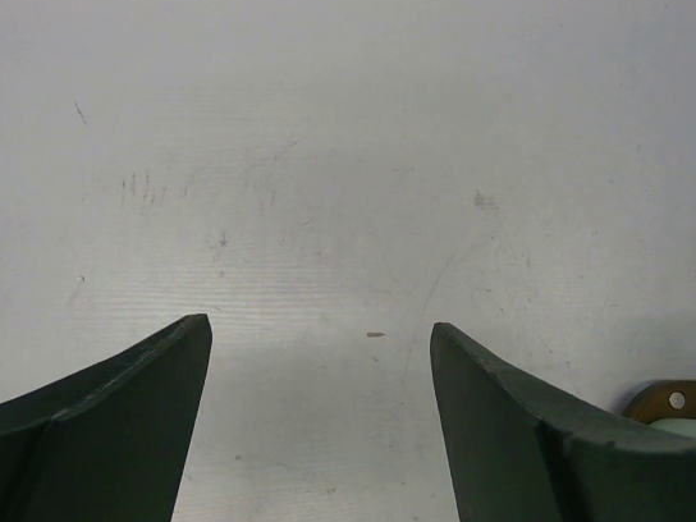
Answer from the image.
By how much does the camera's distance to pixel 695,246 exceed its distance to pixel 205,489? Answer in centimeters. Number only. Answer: 7.9
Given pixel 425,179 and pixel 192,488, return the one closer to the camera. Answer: pixel 192,488
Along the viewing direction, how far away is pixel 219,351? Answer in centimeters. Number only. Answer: 33.6
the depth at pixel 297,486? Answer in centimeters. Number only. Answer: 33.1
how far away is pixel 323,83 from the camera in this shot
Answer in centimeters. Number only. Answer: 37.5
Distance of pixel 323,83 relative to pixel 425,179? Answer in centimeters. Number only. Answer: 10.4
